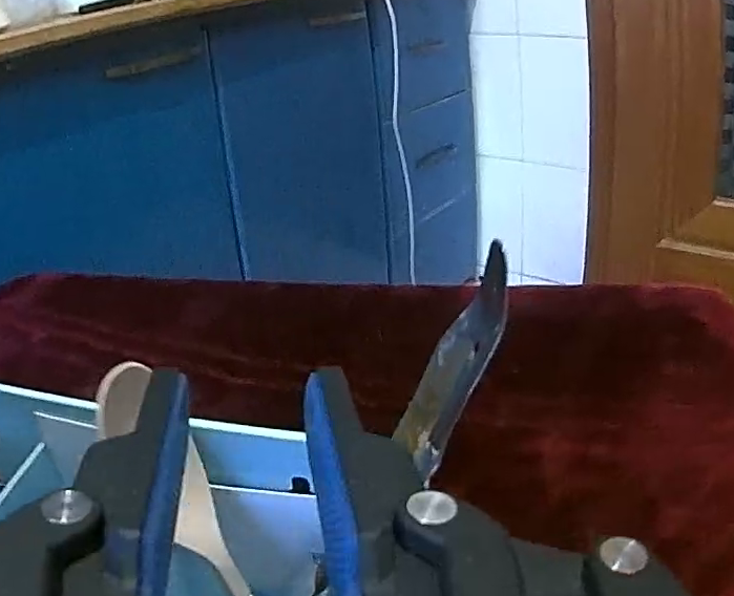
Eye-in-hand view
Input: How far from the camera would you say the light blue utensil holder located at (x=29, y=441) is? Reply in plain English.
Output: Close to 7.8 inches.
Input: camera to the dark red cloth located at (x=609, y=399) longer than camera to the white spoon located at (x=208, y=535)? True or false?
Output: True
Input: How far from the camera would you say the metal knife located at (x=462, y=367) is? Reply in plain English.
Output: Roughly 5.5 inches.
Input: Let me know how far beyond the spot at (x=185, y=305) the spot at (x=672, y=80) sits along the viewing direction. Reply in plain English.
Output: Estimated 27.7 inches.
